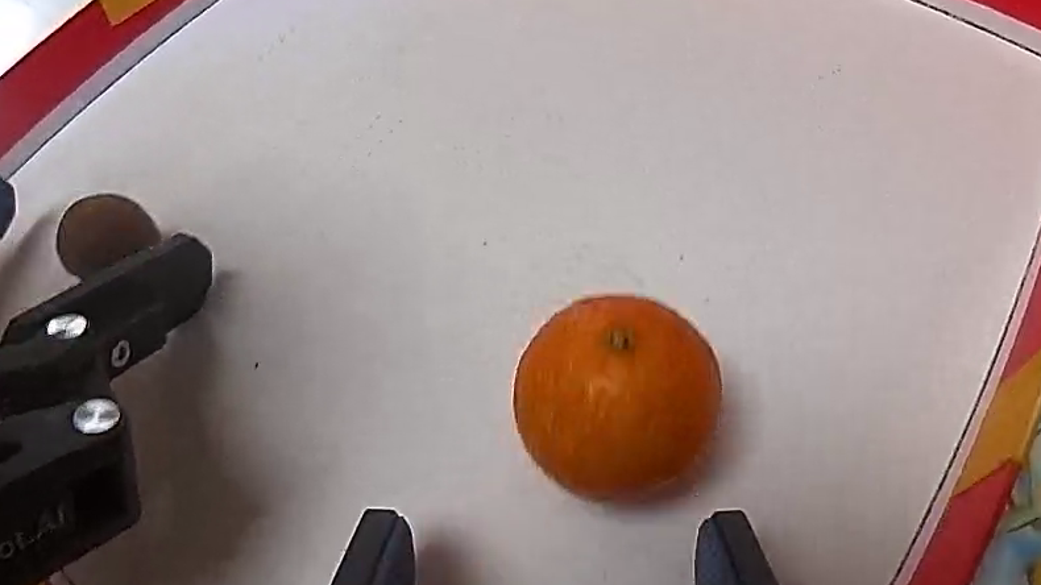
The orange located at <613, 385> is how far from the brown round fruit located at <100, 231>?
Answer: 0.118 meters.
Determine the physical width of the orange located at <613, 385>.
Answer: 0.032 meters.
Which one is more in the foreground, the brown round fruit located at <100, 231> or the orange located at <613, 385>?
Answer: The orange.
